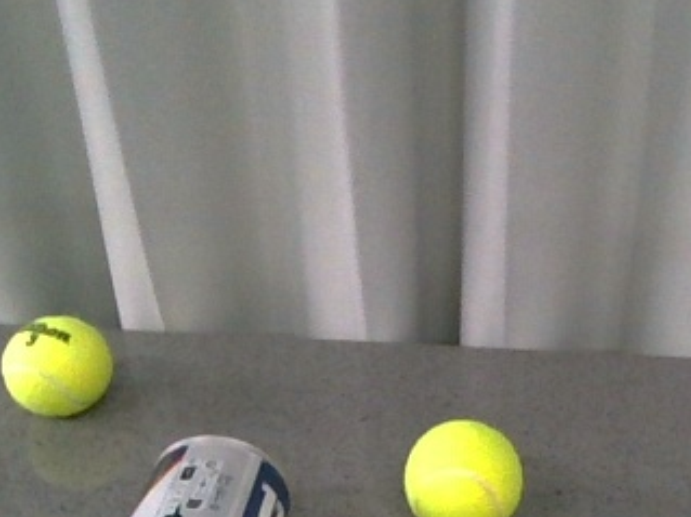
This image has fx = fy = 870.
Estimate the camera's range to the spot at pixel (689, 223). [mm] Close to 625 mm.
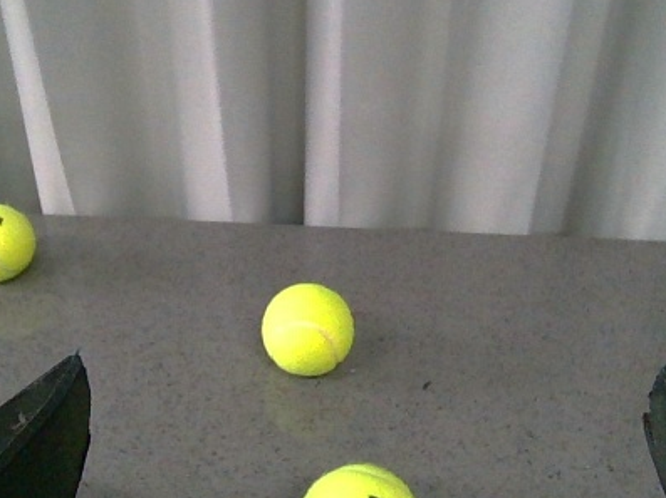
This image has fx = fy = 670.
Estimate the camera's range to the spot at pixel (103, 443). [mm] Close to 441 mm.
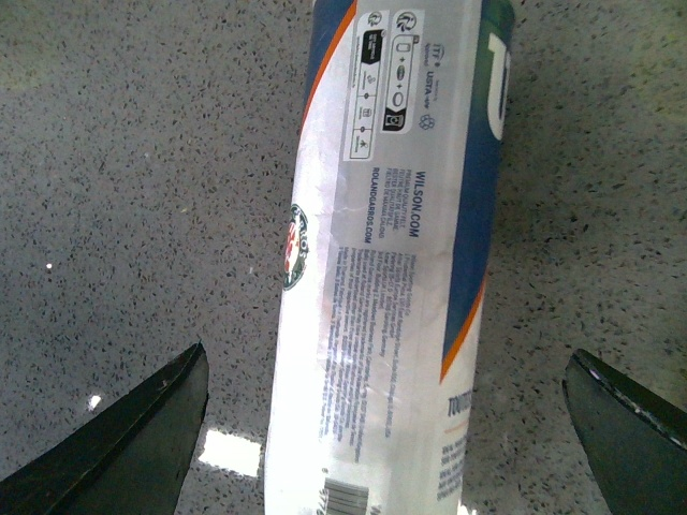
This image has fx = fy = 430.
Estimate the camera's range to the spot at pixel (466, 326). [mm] Close to 138 mm.
